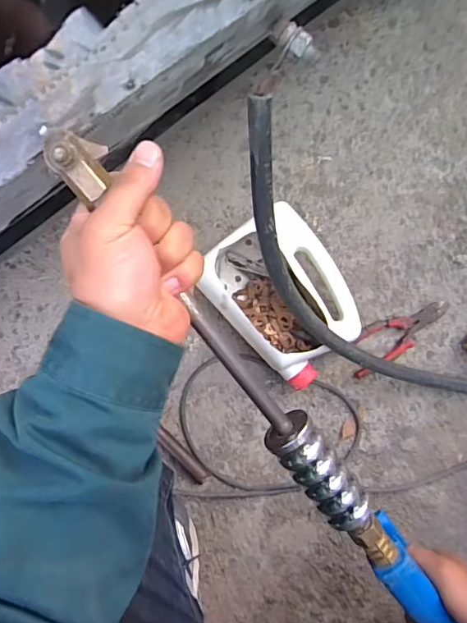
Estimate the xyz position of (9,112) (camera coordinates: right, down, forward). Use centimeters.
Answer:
(-13.0, -11.5, 28.5)

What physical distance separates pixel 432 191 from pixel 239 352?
1.333 ft

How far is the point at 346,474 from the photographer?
1.275 feet

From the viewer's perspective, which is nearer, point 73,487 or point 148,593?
point 73,487

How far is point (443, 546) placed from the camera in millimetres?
703

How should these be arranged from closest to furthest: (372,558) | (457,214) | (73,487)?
(73,487) < (372,558) < (457,214)

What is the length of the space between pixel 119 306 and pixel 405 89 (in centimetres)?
72.9

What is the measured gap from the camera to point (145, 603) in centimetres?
39.0

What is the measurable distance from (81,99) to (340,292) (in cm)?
47.0

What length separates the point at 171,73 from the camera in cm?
35.0

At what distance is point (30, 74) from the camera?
275 millimetres

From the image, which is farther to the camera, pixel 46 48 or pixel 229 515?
pixel 229 515

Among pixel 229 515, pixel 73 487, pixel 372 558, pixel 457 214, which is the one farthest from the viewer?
pixel 457 214

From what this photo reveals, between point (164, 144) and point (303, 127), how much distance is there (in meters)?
0.23

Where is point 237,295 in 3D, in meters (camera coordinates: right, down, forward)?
(0.007, -0.025, 0.746)

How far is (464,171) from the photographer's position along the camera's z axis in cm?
78.3

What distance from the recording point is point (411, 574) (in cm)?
41.1

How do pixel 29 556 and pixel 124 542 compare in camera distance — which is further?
pixel 124 542

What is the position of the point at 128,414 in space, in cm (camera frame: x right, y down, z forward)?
(-6.3, 6.2, 28.9)

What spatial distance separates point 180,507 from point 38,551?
1.413 ft

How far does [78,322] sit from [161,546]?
0.24m

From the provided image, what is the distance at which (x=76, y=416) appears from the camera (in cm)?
27.4

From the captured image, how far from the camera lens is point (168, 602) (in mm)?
407
